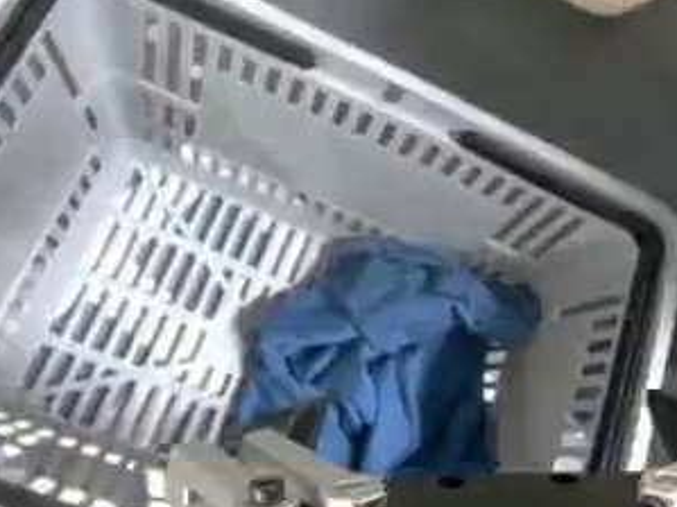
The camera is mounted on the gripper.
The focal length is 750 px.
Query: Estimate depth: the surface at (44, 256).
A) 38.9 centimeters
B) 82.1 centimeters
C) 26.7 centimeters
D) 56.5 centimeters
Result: D
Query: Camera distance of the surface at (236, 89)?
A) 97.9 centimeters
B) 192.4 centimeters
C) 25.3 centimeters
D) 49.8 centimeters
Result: D
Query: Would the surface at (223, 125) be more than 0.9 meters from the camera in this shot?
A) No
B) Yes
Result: A
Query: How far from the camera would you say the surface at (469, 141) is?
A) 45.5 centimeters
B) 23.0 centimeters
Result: A
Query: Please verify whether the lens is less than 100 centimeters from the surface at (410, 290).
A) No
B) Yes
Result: B
